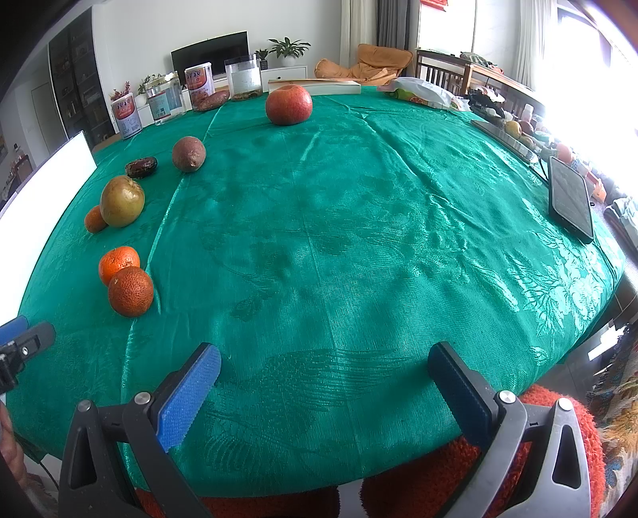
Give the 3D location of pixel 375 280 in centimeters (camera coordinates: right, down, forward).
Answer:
(3.1, 0.3, 14.1)

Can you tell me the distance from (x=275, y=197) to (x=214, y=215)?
2.05 inches

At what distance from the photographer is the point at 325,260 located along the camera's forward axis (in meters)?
0.15

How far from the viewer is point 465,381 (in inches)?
2.91

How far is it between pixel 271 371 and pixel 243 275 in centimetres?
6.2

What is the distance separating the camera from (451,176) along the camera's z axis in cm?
21.7

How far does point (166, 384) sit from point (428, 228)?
18.2 cm

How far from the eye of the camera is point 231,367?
0.361 feet

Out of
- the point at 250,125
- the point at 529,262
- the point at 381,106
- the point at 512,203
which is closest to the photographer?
the point at 529,262

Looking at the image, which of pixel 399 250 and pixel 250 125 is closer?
pixel 399 250

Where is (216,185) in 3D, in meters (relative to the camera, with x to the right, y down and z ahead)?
(-0.101, -0.084, 0.208)

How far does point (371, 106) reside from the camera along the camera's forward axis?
375 mm

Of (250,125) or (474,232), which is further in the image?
(250,125)

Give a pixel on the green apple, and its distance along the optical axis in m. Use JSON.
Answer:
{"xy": [122, 201], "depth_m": 0.159}

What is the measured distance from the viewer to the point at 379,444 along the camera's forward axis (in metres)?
0.09

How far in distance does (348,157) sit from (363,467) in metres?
0.26

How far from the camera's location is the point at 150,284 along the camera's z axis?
126 mm

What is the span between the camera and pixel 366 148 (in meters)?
0.25
